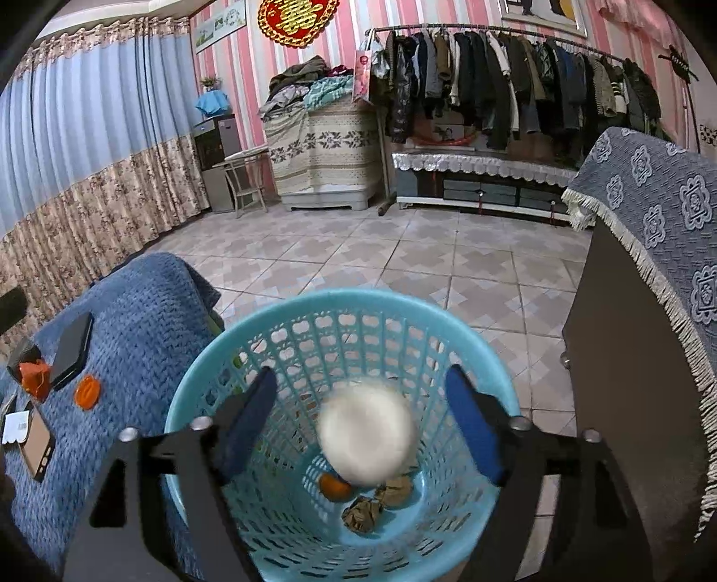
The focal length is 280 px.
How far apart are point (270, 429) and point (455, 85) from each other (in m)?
1.695

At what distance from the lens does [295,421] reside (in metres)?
0.301

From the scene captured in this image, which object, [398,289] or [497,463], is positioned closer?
[497,463]

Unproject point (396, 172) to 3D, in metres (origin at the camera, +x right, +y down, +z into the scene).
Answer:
(0.251, -0.822, 1.733)

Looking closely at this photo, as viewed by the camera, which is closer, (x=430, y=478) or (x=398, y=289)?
(x=430, y=478)

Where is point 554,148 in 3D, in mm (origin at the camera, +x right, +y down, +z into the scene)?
(1392, -1041, 1408)

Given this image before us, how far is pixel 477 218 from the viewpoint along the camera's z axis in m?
1.623

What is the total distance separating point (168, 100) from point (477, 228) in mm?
3040

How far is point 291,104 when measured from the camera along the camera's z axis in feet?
5.018

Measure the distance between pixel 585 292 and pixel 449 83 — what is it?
133.1 cm

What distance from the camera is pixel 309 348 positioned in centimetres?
27.8

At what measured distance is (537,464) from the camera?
51mm

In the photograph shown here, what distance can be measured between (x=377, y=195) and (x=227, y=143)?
161.3cm

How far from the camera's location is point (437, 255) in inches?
50.32

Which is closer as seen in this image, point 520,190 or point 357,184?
point 520,190

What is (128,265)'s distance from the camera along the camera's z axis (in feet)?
1.258

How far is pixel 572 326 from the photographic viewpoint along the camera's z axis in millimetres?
610

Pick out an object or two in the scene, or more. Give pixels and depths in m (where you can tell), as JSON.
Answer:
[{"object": "blurred white ball", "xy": [365, 432]}, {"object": "light blue wastebasket", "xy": [188, 403], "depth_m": 0.170}]
